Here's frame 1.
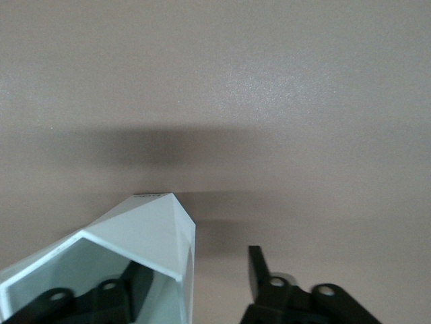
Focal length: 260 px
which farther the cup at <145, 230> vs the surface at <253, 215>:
the surface at <253, 215>
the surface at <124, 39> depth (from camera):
18.5 cm
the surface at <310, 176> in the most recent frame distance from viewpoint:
20.0 cm
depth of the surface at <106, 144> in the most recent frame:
19.9 cm
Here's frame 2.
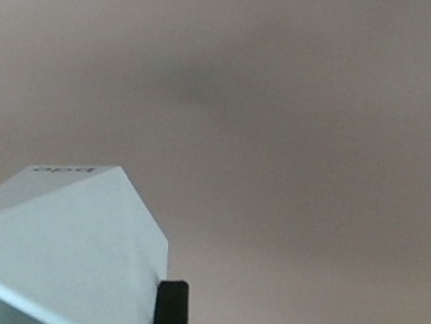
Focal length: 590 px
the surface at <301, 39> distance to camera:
39.1 cm
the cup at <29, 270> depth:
13.6 cm
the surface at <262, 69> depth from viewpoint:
41.2 cm
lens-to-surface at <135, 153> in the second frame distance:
49.3 cm
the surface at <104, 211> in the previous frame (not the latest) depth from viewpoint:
20.8 cm
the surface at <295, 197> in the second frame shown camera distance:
45.3 cm
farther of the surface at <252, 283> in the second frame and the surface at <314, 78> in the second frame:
the surface at <252, 283> in the second frame
